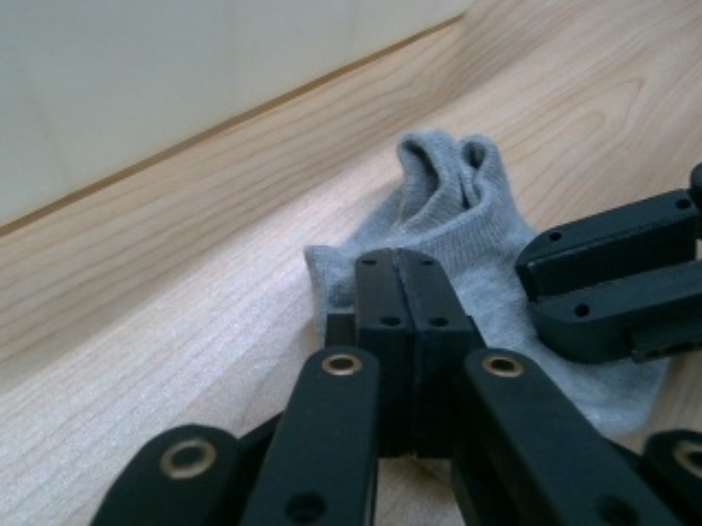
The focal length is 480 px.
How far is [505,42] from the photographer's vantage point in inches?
9.46

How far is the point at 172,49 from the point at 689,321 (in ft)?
0.458

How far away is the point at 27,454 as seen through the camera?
0.097m

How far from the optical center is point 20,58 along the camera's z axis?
100 millimetres

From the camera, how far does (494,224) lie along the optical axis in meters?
0.117

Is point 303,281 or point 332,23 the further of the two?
point 332,23

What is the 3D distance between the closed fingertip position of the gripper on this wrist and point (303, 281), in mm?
30

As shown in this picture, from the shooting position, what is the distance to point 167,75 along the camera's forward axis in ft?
0.430

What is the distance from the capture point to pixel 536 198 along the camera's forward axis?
0.558 ft

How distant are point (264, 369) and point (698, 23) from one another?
13.71 inches

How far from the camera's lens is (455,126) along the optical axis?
7.44 inches

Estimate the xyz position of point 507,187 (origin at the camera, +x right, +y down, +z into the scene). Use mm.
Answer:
(42, -20, 128)

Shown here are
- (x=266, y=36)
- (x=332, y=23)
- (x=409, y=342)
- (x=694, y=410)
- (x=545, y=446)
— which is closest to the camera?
(x=545, y=446)

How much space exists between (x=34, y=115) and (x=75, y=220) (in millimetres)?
33

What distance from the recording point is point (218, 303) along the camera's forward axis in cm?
12.5

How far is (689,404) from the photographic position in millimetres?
129

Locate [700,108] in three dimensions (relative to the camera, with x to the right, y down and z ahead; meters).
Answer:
(0.169, -0.075, 0.230)

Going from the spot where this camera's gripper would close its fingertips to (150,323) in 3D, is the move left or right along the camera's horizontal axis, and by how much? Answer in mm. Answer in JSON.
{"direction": "left", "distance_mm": 59}

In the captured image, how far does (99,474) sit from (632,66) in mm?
286

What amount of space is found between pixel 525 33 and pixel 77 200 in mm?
229

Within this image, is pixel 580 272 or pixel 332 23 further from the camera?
pixel 332 23

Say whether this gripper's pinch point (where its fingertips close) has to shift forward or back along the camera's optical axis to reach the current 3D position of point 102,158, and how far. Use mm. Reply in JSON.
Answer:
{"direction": "forward", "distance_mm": 19}

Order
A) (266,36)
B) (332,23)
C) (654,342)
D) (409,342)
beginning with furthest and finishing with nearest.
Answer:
(332,23) → (266,36) → (654,342) → (409,342)

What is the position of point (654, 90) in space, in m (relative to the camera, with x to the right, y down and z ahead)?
(0.149, -0.085, 0.234)

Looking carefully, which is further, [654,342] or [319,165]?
[319,165]

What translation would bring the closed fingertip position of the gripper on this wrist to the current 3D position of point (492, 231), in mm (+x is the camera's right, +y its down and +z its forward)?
(26, -15, 4)

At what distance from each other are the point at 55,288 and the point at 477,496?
111 mm
